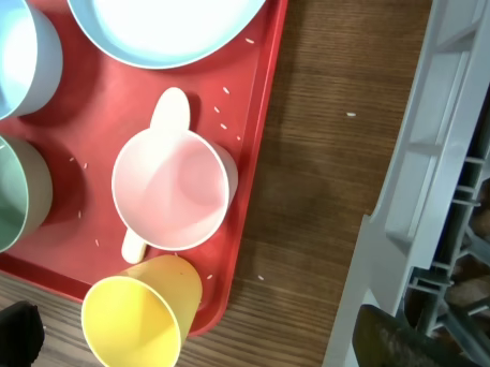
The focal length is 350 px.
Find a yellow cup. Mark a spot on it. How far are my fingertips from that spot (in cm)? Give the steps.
Where the fingertips would meet: at (193, 320), depth ~ 9.5 cm
Yellow cup: at (140, 304), depth ~ 29.7 cm
Forward = object depth - fingertip depth = 29.7 - 9.5 = 20.2 cm
Right of the fingertips ~ -4.5 cm
Down from the fingertips ~ 6.1 cm
Distance = sqrt(forward**2 + right**2 + down**2) = sqrt(20.2**2 + (-4.5)**2 + 6.1**2) = 21.6 cm
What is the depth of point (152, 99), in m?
0.295
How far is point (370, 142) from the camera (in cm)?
24.8
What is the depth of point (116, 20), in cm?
29.1
